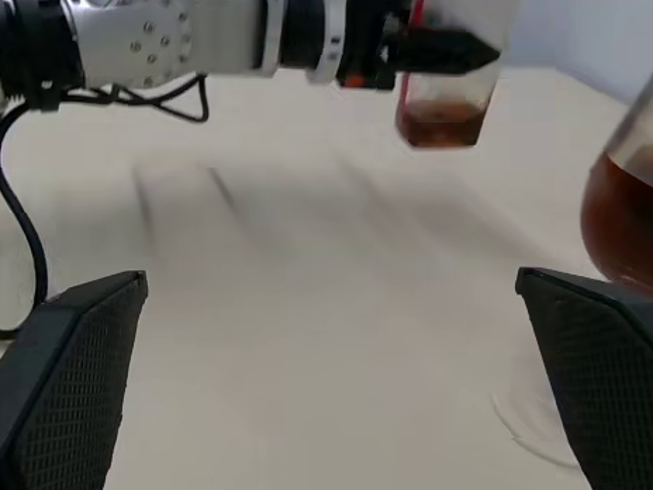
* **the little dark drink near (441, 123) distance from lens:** 38.3 cm.
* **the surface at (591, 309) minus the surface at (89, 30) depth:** -19.2 cm.
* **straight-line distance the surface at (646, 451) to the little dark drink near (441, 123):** 33.1 cm.
